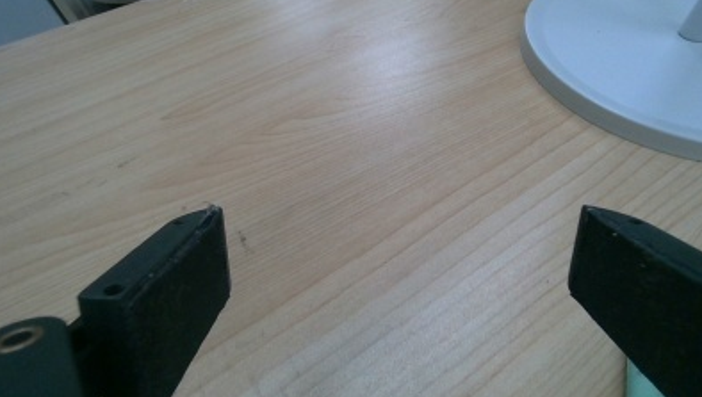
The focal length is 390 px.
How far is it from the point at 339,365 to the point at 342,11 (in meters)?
0.275

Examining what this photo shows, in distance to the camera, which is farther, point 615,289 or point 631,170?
point 631,170

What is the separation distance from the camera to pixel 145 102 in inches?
10.52

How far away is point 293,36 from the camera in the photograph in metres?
0.302

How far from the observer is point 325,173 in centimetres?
21.5

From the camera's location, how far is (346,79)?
0.867 ft

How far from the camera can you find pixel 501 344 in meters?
0.153

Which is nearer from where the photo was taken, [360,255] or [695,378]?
[695,378]

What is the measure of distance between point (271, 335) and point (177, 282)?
101 mm

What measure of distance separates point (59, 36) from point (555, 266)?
1.350 ft

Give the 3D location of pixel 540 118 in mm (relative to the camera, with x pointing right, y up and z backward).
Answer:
(112, 47, -226)

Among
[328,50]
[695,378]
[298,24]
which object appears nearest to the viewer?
[695,378]

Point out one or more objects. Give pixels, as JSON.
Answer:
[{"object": "spoon", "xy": [647, 394]}]

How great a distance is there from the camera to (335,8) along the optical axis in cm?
32.2

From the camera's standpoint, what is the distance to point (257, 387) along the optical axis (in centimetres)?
15.2

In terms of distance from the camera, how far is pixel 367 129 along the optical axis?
23.3 centimetres

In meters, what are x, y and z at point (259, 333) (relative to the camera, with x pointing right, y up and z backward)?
(-0.039, -0.058, -0.165)

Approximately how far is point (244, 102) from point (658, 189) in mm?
242
